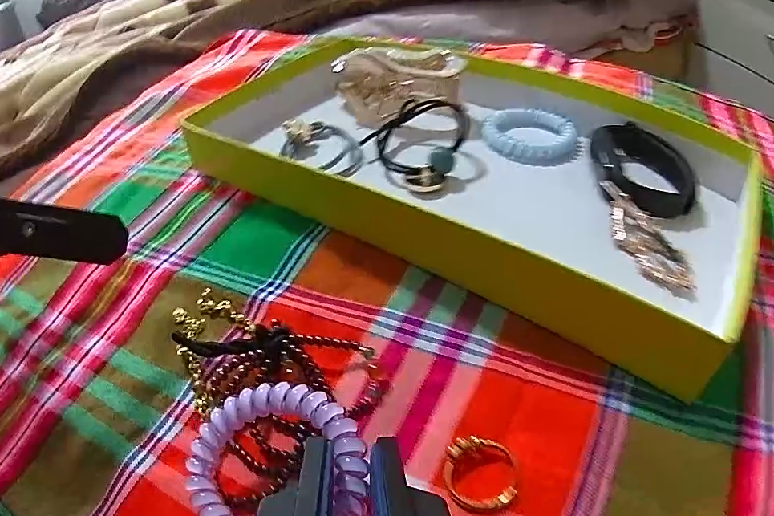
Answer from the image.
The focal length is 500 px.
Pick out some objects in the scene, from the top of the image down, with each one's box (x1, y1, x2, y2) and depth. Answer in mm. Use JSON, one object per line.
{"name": "yellow-green box", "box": [184, 39, 762, 401], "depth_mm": 128}
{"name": "black hair tie", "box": [361, 99, 469, 193], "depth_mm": 220}
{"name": "light blue hair tie", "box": [482, 108, 577, 165], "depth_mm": 246}
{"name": "black hair tie", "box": [589, 121, 697, 219], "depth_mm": 203}
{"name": "black hair tie", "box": [171, 322, 295, 360], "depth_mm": 168}
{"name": "gold ring", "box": [443, 436, 518, 513], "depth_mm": 142}

